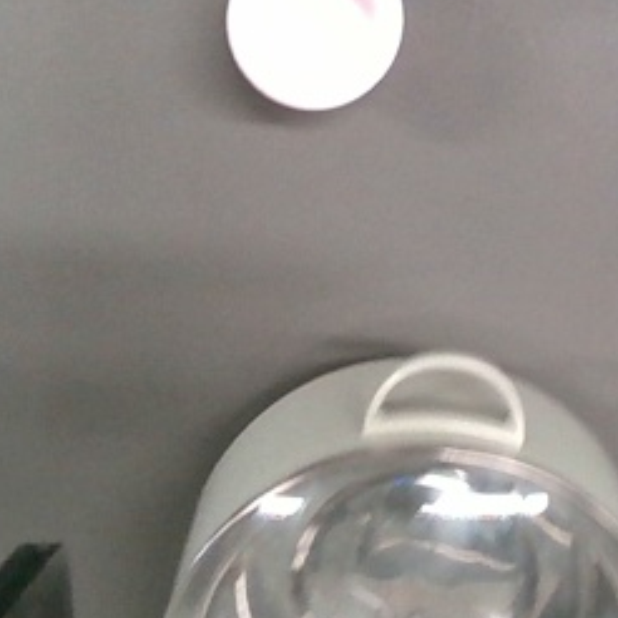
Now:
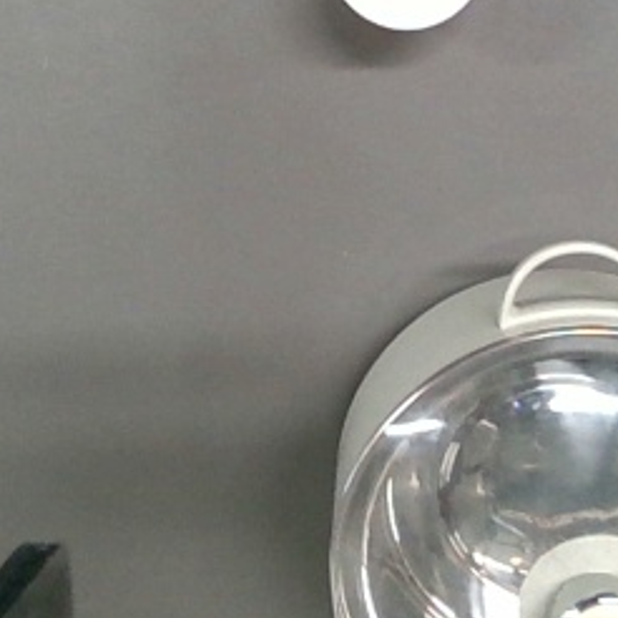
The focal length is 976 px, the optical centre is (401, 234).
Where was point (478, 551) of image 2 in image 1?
out of view
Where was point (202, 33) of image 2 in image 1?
[99, 66]
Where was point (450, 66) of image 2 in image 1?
[358, 134]
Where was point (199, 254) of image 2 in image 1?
[73, 295]
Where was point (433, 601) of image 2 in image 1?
out of view
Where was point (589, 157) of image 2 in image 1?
[490, 244]
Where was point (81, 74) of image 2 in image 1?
out of view
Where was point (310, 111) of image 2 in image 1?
[205, 162]
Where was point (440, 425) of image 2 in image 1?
[299, 507]
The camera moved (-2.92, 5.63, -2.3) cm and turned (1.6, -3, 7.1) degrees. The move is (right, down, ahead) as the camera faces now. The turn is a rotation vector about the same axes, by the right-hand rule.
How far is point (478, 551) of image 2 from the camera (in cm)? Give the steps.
In image 1: out of view, so can't triangulate
Depth by eye: about 56.2 cm
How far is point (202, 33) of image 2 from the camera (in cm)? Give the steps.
In image 1: (99, 66)
Lens distortion: small
With the camera's turn undone = (99, 66) rotated by (-1.6, 3, -7.1) degrees = (139, 131)
Shift in y = 131 - 33 = 98 px
Pixels from centre = 131 - 234 = -103 px
Depth = (focal length * move down - pixels from centre * move ahead) / shift = (976 * 5.63 - (-103) * (-2.3)) / 98 = (5494.88 - 236.9) / 98 = 5257.98 / 98 = 53.7 cm
